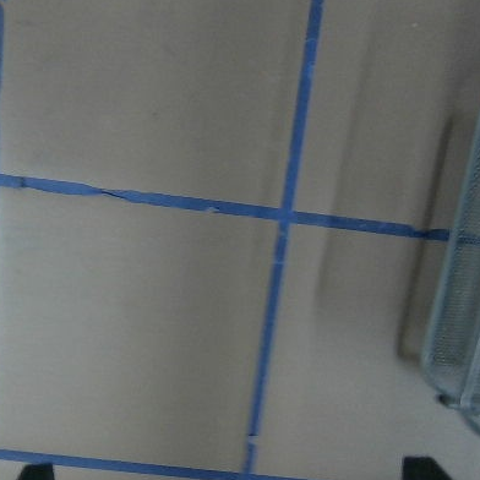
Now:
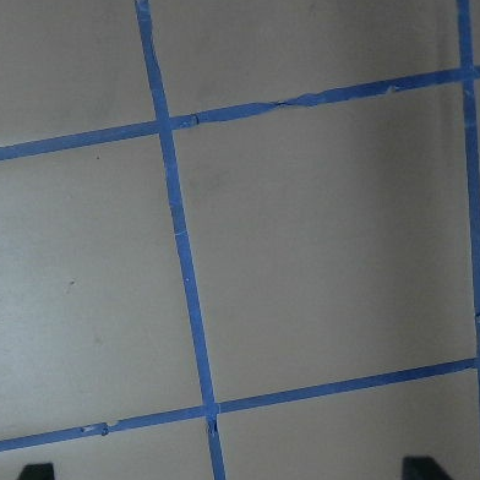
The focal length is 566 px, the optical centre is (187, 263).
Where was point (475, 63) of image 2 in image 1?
[295, 208]
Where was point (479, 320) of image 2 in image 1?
[249, 440]
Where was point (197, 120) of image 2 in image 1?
[23, 184]
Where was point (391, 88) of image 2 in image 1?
[211, 208]
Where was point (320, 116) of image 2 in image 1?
[140, 214]
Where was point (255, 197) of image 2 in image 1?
[63, 270]
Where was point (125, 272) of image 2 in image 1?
out of view
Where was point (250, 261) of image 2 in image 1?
[45, 326]
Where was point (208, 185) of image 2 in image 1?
[21, 246]
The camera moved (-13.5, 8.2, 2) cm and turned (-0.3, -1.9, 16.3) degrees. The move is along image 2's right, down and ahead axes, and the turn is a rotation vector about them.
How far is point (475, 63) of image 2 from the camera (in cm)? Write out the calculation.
Match in image 1: (295, 208)
Lens distortion: small
Without the rotation = (295, 208) rotated by (0.3, 1.9, -16.3) degrees = (294, 174)
Shift in x = 294 - 475 = -181 px
Pixels from centre = 294 - 187 = 107 px
Depth = (focal length * move right - pixels from centre * move ahead) / shift = (566 * (-13.5) - 107 * 2) / (-181) = (-7641 - 214) / (-181) = -7855 / (-181) = 43.4 cm
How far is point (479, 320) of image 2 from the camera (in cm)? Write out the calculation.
Match in image 1: (249, 440)
Lens distortion: small
Without the rotation = (249, 440) rotated by (0.3, 1.9, -16.3) degrees = (315, 411)
Shift in x = 315 - 479 = -164 px
Pixels from centre = 315 - 187 = 128 px
Depth = (focal length * move right - pixels from centre * move ahead) / shift = (566 * (-13.5) - 128 * 2) / (-164) = (-7641 - 256) / (-164) = -7897 / (-164) = 48.2 cm
